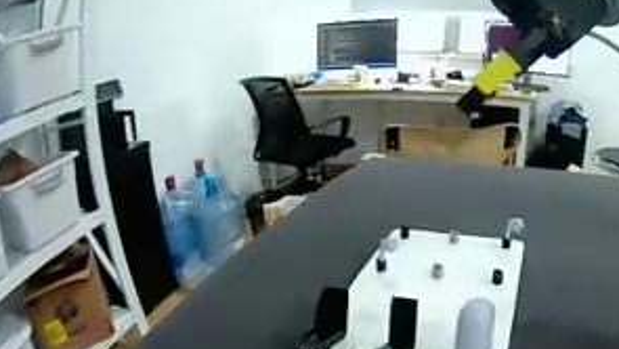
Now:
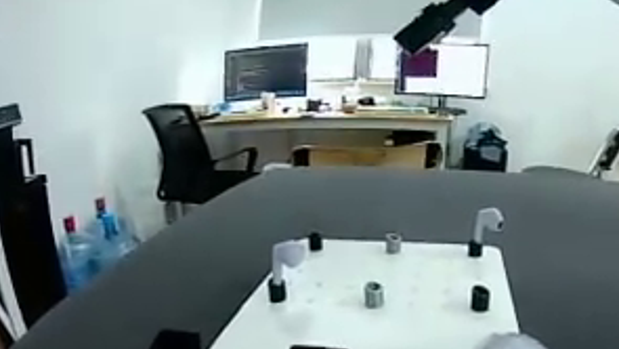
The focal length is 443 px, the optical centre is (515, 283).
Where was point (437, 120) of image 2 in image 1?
[520, 98]
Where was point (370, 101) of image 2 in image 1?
[458, 75]
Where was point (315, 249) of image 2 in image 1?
[404, 237]
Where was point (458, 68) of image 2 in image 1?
hidden
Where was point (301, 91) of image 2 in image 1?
[391, 63]
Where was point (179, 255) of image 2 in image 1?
[309, 234]
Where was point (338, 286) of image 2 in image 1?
[417, 264]
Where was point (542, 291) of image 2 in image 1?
[552, 275]
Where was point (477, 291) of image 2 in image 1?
[496, 272]
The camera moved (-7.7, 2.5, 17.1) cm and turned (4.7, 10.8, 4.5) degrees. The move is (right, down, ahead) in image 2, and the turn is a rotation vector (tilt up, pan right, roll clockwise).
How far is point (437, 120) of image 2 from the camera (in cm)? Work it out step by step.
Same point in image 1: (520, 98)
Lens distortion: too large to triangulate
Depth by eye: about 207.3 cm
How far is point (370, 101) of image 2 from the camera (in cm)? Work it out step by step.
Same point in image 1: (458, 75)
Lens distortion: too large to triangulate
Depth by eye: about 229.9 cm
